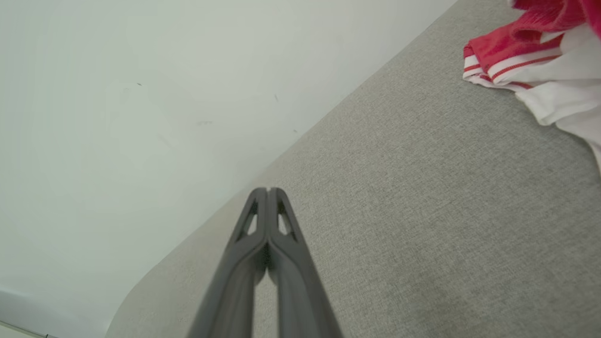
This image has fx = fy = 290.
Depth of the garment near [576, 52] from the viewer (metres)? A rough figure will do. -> About 0.17 metres.
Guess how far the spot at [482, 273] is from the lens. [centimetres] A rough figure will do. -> About 16 centimetres.
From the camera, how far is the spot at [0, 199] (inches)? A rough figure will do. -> About 29 inches.
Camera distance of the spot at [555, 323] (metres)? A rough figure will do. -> About 0.13 metres.
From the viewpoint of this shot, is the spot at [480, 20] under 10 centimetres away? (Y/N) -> N.
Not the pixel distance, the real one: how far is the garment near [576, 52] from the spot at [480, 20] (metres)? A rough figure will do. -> About 0.16 metres.
